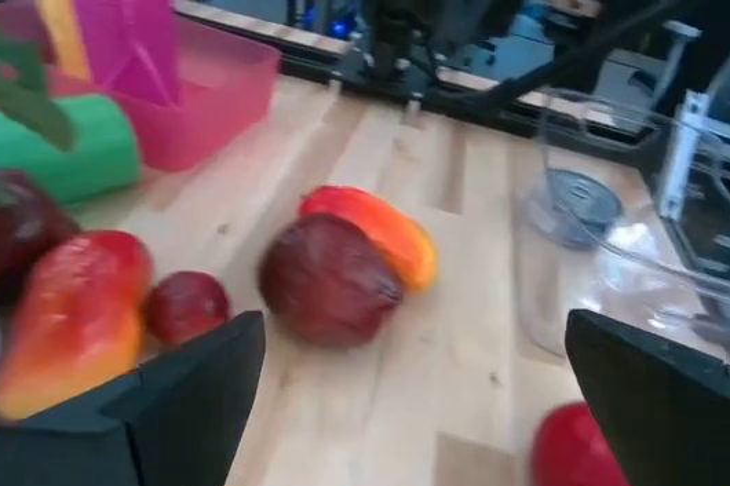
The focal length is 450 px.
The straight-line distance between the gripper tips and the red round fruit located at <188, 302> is 19 cm.
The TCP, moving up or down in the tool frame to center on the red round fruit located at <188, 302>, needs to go 6 cm down.
